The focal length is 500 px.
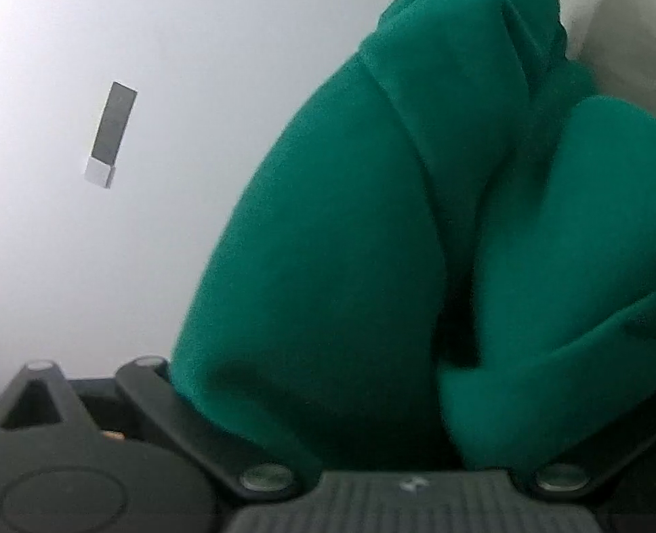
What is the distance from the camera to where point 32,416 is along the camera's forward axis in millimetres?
79

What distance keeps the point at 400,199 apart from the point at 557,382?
0.04 metres

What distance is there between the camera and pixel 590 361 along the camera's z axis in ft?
0.21

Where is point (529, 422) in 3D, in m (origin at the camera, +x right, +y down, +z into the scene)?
(0.029, 0.024, 0.069)

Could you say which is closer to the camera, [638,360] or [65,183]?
[638,360]

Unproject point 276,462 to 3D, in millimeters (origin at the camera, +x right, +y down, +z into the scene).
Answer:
(-8, 28, 68)

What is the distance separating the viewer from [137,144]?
1594 mm

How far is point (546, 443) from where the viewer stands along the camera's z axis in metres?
0.07

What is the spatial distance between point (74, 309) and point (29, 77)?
0.93 metres

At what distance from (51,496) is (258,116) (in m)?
1.59

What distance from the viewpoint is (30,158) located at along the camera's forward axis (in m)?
1.61

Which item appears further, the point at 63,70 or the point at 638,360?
the point at 63,70

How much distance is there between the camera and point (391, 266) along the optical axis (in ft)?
0.26

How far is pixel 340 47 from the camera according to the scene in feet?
4.72

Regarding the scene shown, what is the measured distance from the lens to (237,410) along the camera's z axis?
0.08 metres

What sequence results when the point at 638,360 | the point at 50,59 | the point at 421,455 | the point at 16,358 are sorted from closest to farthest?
the point at 638,360 → the point at 421,455 → the point at 50,59 → the point at 16,358

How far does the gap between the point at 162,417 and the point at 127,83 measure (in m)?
1.67

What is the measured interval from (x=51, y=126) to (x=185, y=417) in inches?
72.47

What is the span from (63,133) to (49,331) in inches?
35.35

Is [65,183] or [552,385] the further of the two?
[65,183]

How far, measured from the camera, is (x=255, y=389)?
0.262ft

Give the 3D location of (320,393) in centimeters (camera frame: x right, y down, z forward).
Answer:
(-0.2, 2.1, 8.2)

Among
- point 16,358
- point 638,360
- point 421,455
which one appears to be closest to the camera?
point 638,360
